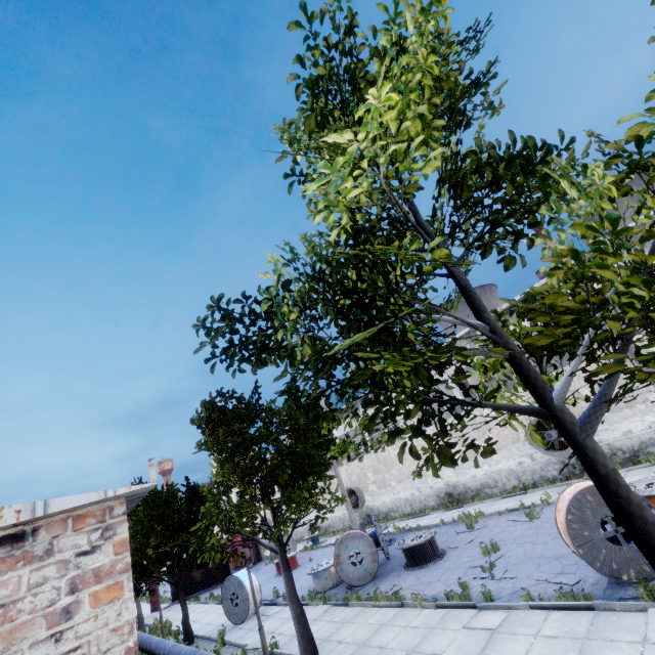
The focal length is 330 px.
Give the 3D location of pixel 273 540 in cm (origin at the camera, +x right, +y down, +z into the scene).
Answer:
(-150, 595, 913)

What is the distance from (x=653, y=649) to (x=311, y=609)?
1257 cm

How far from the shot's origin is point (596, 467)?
11.7 feet

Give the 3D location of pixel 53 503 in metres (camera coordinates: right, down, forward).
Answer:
(-2.60, 1.67, 3.11)

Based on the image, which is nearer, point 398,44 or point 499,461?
point 398,44

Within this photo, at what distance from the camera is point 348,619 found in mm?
11750

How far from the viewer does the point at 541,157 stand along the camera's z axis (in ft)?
14.2

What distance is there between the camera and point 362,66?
3584mm

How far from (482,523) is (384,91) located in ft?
64.4

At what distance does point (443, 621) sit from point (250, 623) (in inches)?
435

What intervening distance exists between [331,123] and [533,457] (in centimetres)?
2163

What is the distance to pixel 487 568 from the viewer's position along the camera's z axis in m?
11.3

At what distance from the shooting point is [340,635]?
1084 cm

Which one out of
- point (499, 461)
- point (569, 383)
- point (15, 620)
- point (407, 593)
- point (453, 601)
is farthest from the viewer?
point (499, 461)

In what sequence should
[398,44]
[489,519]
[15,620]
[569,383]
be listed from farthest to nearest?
[489,519]
[398,44]
[569,383]
[15,620]

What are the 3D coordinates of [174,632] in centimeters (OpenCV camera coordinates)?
(-863, 1723, 1847)

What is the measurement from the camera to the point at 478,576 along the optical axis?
35.9 ft

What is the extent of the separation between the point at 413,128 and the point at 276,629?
1795 cm

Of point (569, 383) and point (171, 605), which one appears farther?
point (171, 605)

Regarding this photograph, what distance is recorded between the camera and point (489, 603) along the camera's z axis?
8.87m

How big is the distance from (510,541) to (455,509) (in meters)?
10.1

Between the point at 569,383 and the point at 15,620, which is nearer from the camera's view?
the point at 15,620

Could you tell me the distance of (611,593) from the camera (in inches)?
298
